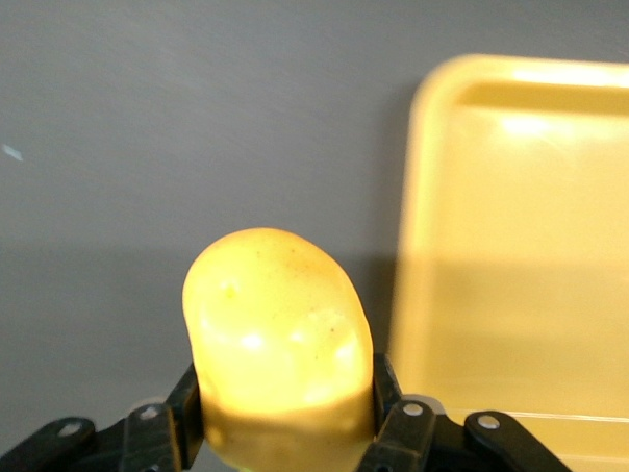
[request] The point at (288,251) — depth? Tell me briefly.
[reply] The distance between the lens and the point at (288,251) is 13.1 cm.
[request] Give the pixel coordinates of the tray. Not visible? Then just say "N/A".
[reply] (533,245)
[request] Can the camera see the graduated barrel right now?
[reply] No.
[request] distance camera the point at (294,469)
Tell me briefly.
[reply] The camera is separated from the point at (294,469) by 12.4 cm.
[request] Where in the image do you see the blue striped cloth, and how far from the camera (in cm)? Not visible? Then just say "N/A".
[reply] N/A
